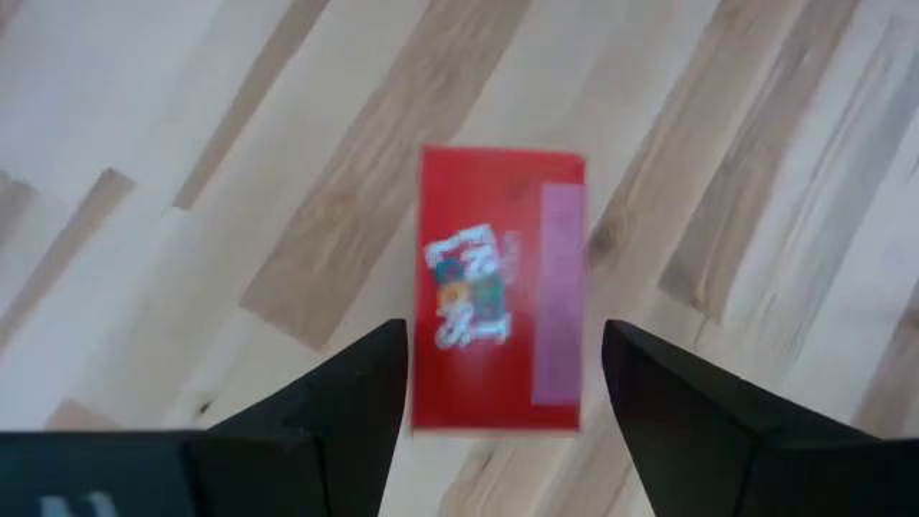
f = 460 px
Question: How far are the pincers' tips from the red box at 500,289?
Answer: 1.3 centimeters

